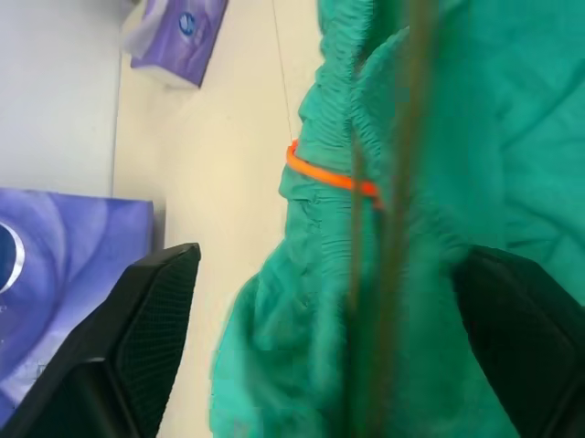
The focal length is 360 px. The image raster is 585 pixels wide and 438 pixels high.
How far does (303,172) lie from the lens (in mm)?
129

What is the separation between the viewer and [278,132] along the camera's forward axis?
0.316m

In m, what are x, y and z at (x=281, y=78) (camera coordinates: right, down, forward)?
(-0.010, -0.130, 0.328)

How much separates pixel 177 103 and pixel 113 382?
0.485 meters

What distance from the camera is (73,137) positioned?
566mm

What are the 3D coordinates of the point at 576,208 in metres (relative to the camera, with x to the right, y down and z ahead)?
(0.094, -0.004, 0.118)

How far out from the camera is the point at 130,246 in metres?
0.399

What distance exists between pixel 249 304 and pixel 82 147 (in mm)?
552

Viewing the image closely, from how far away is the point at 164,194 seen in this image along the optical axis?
0.466 m

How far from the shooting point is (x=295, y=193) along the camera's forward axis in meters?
0.133

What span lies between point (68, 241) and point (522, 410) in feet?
1.367

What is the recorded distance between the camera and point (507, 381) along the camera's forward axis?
0.074 m

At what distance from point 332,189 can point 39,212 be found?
38.1cm

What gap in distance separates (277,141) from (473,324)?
25.4 cm

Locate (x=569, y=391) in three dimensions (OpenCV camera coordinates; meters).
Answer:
(0.047, 0.029, 0.060)

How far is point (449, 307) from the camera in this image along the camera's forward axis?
8.9 centimetres

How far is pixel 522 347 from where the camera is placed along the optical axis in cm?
7.0

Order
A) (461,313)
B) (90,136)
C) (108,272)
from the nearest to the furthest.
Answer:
(461,313)
(108,272)
(90,136)

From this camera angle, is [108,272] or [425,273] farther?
[108,272]

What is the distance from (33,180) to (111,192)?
0.107 metres

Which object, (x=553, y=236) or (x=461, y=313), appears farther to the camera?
(x=553, y=236)

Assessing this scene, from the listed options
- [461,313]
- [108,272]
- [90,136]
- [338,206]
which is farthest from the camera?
[90,136]

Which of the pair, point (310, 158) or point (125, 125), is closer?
point (310, 158)
